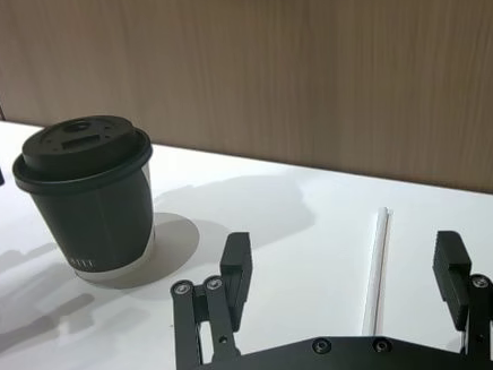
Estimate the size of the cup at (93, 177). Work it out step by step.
Real size ≈ 12.1 cm
Endpoints: (58, 123), (146, 258)
Size in the image = √((146 - 58)² + (258 - 123)²) = 161 px
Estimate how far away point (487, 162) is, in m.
0.426
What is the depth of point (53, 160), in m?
0.285
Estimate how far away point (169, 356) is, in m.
0.279
